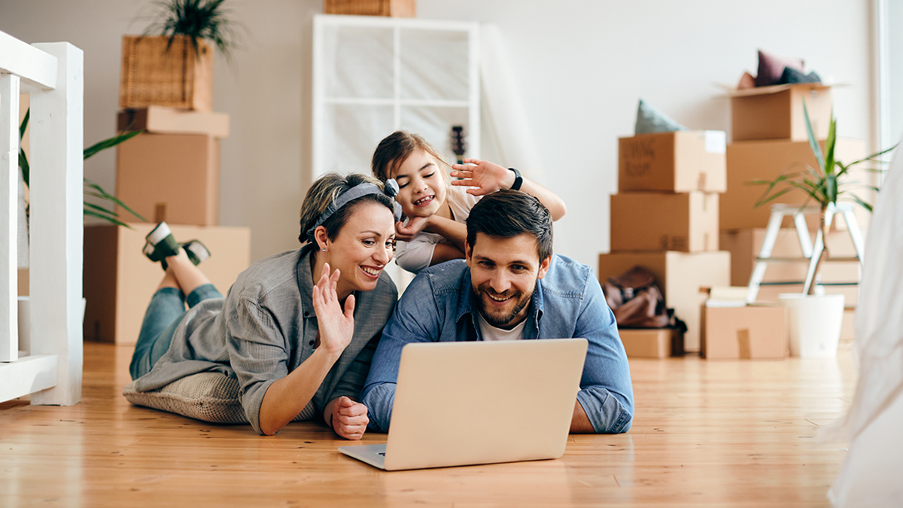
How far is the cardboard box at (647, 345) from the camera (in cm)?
335.5
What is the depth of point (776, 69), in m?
3.951
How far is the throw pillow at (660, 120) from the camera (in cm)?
367.4
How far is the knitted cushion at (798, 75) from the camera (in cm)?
386.3
